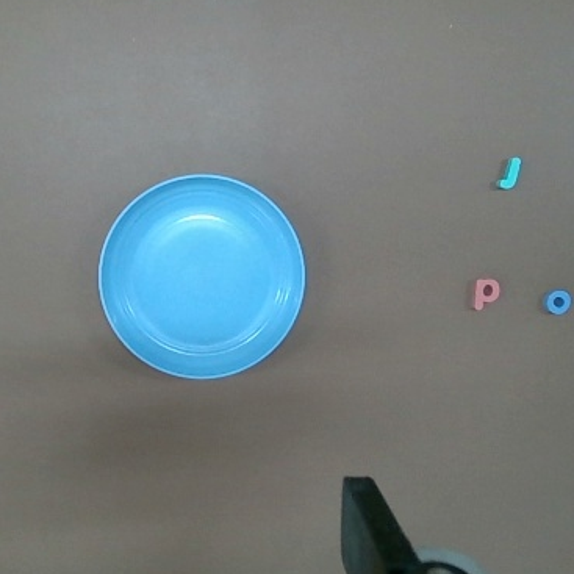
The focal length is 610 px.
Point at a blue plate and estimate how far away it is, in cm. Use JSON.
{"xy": [202, 276], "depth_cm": 59.9}
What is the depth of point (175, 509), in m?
0.628
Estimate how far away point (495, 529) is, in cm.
64.3
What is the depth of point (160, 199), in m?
0.579
